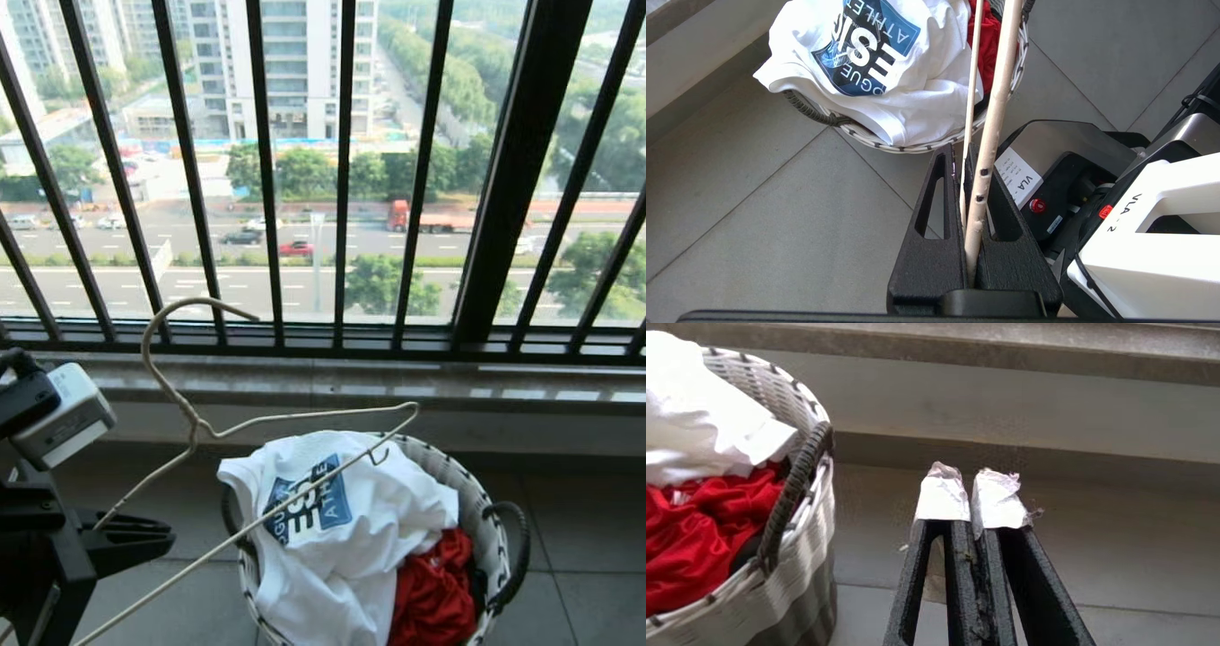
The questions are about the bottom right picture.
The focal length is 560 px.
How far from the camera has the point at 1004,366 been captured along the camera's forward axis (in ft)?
2.565

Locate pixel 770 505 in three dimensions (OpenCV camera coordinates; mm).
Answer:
(-148, 19, 513)

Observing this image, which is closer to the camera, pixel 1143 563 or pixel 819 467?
pixel 819 467

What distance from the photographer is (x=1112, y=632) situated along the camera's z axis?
2.612 ft

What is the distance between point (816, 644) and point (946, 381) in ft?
1.335

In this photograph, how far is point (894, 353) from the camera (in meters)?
0.781

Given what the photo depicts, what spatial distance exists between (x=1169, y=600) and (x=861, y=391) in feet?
1.803

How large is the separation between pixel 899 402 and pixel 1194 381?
1.359 feet

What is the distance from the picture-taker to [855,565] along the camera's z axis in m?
0.858

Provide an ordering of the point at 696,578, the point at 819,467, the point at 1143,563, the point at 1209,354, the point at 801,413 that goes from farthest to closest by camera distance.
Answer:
1. the point at 1143,563
2. the point at 1209,354
3. the point at 801,413
4. the point at 819,467
5. the point at 696,578

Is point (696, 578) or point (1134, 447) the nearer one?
point (696, 578)

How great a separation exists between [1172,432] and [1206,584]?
0.764ft

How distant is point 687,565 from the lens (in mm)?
436

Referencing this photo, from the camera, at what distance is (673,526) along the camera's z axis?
448 millimetres

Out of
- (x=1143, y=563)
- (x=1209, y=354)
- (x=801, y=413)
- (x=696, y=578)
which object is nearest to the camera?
(x=696, y=578)

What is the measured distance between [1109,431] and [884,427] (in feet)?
1.145

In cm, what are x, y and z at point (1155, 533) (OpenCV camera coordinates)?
(35.2, 7.7, 90.5)

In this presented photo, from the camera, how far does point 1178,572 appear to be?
33.89 inches

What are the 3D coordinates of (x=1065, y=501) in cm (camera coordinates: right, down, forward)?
(21.6, 2.8, 93.6)

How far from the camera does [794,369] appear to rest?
0.835 meters

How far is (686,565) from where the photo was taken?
0.436 metres

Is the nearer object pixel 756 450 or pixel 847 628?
pixel 756 450

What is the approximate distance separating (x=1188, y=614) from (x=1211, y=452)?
0.850 feet
